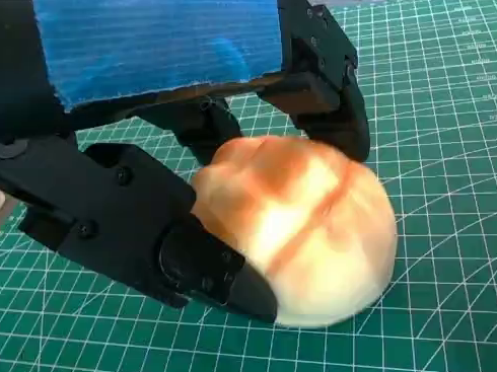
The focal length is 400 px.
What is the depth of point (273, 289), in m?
0.12
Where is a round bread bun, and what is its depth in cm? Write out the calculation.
Position in the image: (297, 232)
Endpoints: (262, 136), (338, 322)
Span in the image = sqrt((338 - 262)^2 + (322 - 136)^2) = 201 px
True span: about 6.6 cm
Distance = focal length * true span / span in the image = 400 * 6.6 / 201 = 13.1 cm
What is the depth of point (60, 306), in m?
0.17
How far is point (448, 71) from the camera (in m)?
0.22
